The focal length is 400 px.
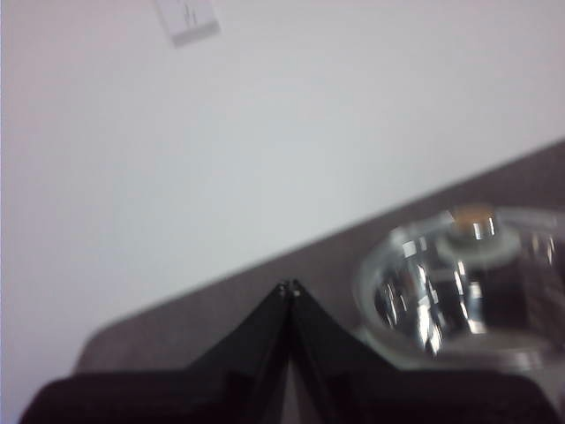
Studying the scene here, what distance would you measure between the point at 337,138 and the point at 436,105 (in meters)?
0.225

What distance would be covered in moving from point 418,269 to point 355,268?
0.294 meters

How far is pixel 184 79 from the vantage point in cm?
73.2

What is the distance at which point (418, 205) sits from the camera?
88.7cm

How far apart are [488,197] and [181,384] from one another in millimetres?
863

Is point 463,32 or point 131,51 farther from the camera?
point 463,32

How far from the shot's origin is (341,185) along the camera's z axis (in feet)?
2.845

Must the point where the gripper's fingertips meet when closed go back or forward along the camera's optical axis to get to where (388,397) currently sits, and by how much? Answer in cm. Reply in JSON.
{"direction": "back", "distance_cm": 8.0}

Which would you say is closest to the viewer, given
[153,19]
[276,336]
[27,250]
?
[276,336]

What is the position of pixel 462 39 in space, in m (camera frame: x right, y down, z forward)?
(0.350, -0.351, 0.816)

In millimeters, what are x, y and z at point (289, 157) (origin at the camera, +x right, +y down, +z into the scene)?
(0, -113, 821)

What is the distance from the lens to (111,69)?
2.310 ft

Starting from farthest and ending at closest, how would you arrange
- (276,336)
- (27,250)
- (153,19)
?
(27,250) > (153,19) > (276,336)

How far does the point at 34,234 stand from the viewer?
2.514 feet

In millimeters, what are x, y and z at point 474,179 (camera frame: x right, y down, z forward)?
(418, -74, 907)

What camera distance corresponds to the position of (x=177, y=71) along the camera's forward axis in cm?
72.6

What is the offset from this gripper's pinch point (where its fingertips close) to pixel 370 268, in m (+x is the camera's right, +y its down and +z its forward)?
(0.092, 0.036, 0.319)

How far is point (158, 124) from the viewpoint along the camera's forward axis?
2.457ft

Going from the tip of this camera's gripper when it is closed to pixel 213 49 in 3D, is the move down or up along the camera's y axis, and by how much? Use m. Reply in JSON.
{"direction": "up", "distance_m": 0.321}

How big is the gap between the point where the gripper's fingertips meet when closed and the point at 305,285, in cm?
61.7

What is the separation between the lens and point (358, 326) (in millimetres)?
590

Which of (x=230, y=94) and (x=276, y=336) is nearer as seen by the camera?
(x=276, y=336)

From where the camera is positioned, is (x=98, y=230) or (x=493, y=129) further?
(x=493, y=129)

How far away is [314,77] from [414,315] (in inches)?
20.09

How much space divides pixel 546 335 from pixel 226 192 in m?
0.585

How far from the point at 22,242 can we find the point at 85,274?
0.126 m

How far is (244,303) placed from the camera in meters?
0.758
